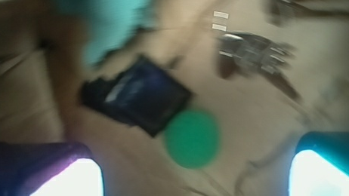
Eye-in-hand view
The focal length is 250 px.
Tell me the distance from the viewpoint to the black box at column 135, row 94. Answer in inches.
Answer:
About 6.6 inches
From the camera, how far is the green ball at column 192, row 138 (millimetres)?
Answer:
About 172 millimetres
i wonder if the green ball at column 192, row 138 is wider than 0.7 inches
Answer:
Yes
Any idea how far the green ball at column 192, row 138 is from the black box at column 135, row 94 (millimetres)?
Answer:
About 50 millimetres
